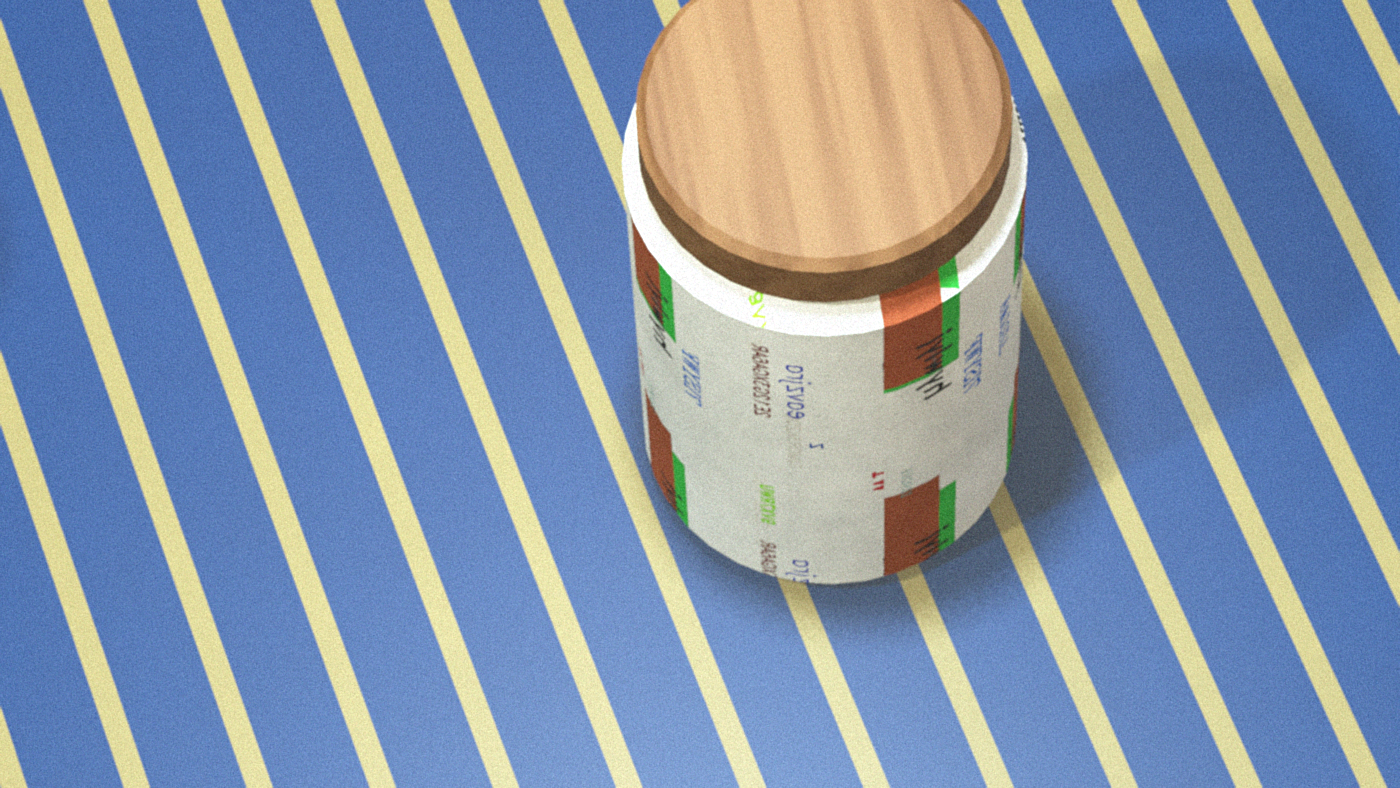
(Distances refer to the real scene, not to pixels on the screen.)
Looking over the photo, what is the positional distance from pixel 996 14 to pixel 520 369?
0.13 metres

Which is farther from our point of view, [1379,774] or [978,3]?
[978,3]

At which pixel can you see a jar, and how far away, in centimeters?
(827, 277), 101.8 centimeters

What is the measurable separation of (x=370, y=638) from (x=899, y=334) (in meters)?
0.15

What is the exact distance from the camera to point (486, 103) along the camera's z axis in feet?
3.89

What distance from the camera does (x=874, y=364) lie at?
1043mm

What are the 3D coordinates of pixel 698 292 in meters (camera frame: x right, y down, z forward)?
(0.000, -0.019, 1.036)

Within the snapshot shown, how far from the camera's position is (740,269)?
1.02 m

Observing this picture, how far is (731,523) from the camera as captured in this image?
1109 mm

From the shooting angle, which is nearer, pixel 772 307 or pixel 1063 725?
pixel 772 307

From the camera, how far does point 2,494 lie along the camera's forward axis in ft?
3.75

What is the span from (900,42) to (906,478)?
9.6 cm

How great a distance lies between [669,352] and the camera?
1.07m

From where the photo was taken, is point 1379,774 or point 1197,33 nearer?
point 1379,774

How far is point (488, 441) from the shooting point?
114.6 centimetres

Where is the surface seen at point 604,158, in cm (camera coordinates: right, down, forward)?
(-2.0, -5.0, 117.8)

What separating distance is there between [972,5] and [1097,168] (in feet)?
0.16

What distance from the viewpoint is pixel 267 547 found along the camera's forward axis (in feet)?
3.72
